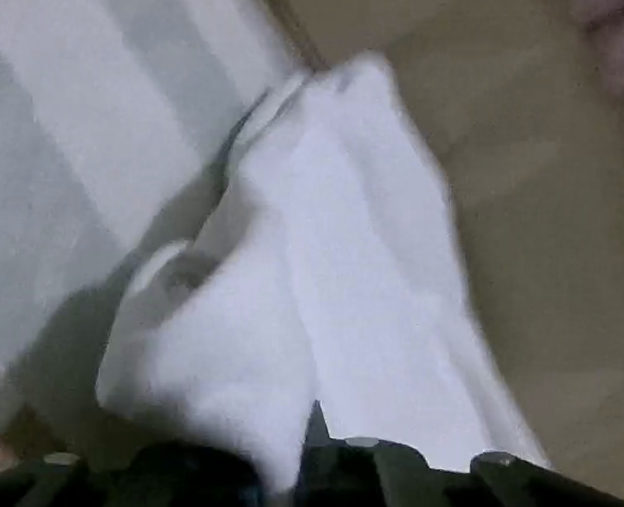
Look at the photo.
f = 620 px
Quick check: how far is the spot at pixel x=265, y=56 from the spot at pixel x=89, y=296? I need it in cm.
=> I'd say 22cm.
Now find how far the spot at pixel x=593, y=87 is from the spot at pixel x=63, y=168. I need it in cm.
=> Close to 34cm.
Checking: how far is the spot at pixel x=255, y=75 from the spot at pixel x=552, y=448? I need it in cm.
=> Just about 39cm.
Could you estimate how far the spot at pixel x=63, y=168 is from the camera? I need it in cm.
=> Estimated at 18cm.
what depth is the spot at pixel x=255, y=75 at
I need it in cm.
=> Roughly 33cm from the viewpoint.
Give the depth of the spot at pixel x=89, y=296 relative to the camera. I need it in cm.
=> It's about 17cm away.
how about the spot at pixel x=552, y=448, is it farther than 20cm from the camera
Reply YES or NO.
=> YES
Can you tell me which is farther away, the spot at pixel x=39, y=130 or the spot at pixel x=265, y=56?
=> I think the spot at pixel x=265, y=56.
